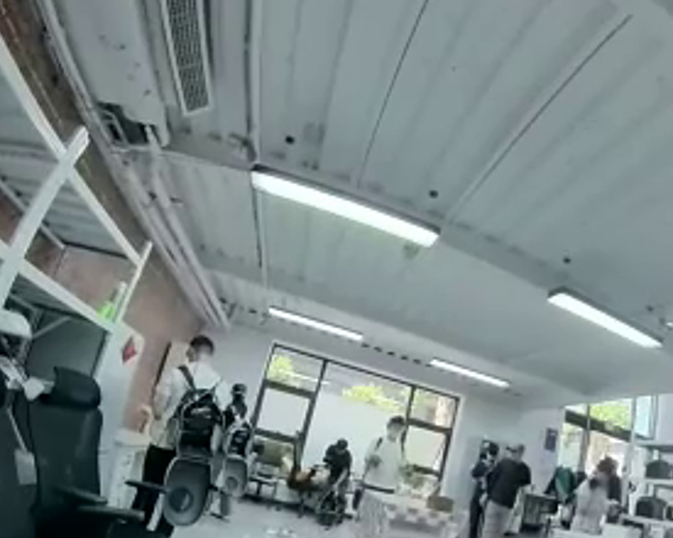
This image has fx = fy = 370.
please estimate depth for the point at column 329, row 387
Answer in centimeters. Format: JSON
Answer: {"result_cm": 447.3}
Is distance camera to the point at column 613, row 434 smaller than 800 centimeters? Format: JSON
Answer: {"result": true}
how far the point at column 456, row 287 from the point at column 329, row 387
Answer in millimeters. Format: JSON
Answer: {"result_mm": 2047}
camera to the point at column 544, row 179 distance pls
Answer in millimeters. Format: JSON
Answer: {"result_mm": 2148}
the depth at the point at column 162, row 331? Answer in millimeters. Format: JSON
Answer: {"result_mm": 4528}
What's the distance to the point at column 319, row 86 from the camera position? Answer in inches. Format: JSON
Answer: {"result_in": 87.0}
